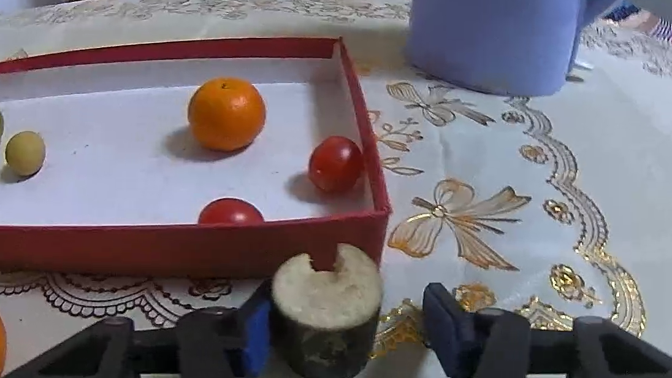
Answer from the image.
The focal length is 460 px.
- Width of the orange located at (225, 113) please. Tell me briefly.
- The real width of the orange located at (225, 113) is roughly 4.3 centimetres.
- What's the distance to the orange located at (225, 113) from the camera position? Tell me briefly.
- Along the camera's viewing axis, the orange located at (225, 113) is 22.9 centimetres out.
